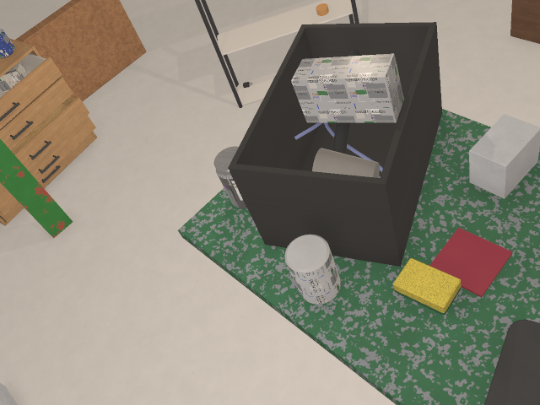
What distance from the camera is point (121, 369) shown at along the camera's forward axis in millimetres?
1959

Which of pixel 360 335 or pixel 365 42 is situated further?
pixel 365 42

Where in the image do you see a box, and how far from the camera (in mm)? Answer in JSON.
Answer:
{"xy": [504, 155], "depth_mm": 964}

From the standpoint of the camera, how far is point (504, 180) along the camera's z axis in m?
0.977

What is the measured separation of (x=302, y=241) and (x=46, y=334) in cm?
155.7

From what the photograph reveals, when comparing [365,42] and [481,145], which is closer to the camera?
[481,145]

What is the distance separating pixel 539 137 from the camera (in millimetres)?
993

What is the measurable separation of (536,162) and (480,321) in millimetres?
338

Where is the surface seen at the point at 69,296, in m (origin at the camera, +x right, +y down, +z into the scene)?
(-0.779, 0.366, 2.230)

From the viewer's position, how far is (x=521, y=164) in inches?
39.18

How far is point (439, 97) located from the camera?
1132 millimetres

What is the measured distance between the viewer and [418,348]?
34.91 inches

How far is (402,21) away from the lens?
9.024 ft

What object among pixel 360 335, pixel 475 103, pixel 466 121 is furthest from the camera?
pixel 475 103

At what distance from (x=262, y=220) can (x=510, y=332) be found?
1.440 ft

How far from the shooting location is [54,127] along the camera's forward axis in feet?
8.077

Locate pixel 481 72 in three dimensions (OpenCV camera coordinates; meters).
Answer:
(0.880, -0.543, 2.391)

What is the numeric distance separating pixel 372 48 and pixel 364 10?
75.96 inches
